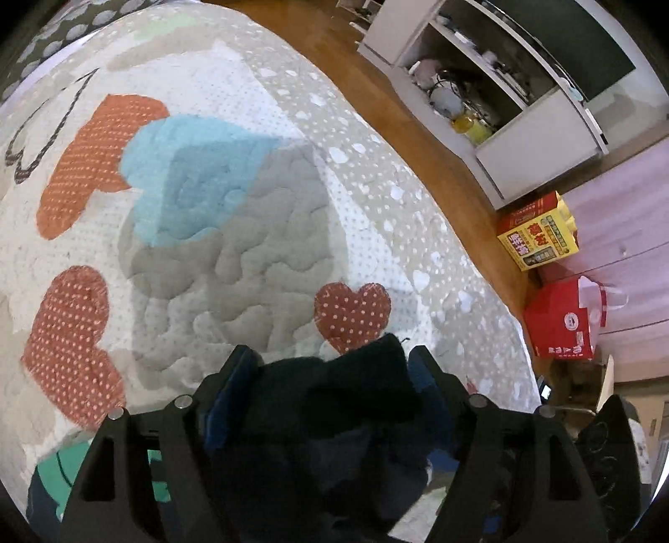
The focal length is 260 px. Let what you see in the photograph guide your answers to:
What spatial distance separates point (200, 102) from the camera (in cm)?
12.2

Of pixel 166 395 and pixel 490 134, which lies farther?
pixel 490 134

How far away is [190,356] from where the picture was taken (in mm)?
104

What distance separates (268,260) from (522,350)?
23.5cm

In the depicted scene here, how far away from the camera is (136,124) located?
10.6 cm

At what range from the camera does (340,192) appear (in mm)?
148

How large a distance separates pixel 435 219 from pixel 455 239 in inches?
0.96

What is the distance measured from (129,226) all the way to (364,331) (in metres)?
0.14

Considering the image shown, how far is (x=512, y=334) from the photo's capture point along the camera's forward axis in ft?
0.62

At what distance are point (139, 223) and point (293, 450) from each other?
0.13 m

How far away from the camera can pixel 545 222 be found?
747 millimetres

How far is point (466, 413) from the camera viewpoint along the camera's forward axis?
2.60 inches

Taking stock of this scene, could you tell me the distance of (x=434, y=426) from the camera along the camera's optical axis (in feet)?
0.25

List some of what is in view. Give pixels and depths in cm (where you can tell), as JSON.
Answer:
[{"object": "bed", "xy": [376, 201], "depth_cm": 15.9}, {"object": "pants", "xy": [355, 389]}]

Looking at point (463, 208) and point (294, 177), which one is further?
point (463, 208)

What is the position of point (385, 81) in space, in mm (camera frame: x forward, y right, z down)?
(1015, 275, -1033)

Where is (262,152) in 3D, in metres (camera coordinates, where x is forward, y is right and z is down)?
(0.134, -0.041, -0.075)

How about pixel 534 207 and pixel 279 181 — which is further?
pixel 534 207
